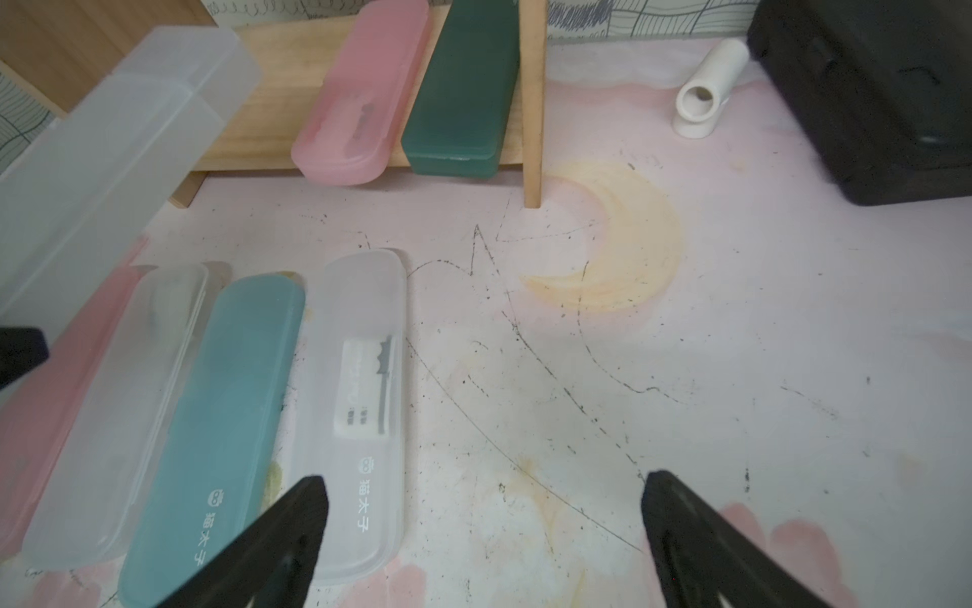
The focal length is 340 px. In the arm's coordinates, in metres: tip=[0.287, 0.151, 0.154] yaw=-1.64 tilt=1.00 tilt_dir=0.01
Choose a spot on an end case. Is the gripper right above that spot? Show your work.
End case: at (362, 411)
Where the gripper would land: (509, 502)
Error right in the picture ≈ -0.101 m
Error up in the picture ≈ 0.052 m
Picture right, in the arm's axes = (cos(yaw), sin(yaw)) = (cos(-1.64), sin(-1.64)) = (-0.069, -0.998)
Picture up, in the arm's axes = (-sin(yaw), cos(yaw)) = (0.998, -0.069)
Move = error right · picture right + error up · picture up = -0.101 · (-0.069, -0.998) + 0.052 · (0.998, -0.069) = (0.059, 0.097) m
Goal = tip + move = (0.287, 0.151) + (0.059, 0.097) = (0.346, 0.248) m
Distance to move = √(0.059² + 0.097²) = 0.114 m
Lined up (within 0.02 m)? 0.114 ≥ 0.02, so no
